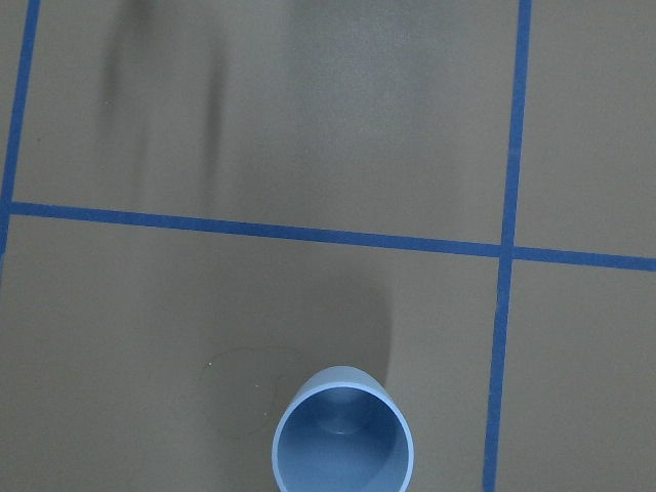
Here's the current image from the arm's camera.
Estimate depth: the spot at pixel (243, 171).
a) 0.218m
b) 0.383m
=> b
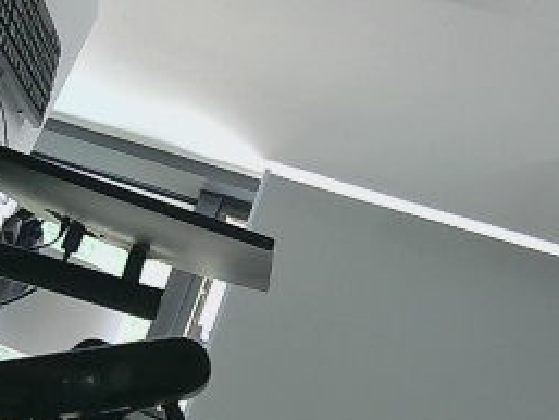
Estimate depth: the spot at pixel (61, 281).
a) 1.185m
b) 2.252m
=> a
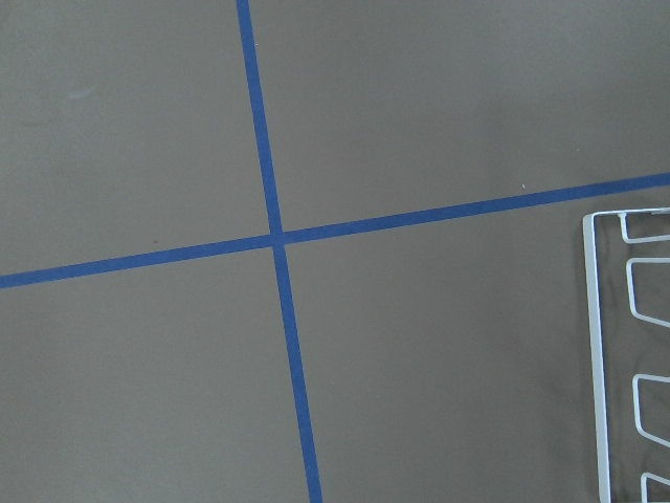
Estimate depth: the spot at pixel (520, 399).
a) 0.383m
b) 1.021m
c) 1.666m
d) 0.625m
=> a
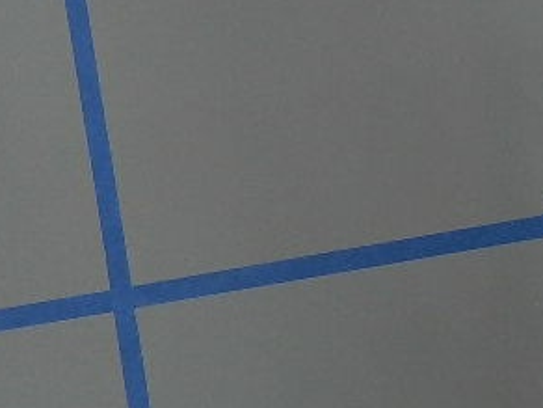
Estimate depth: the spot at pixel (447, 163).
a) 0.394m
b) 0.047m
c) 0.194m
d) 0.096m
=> a
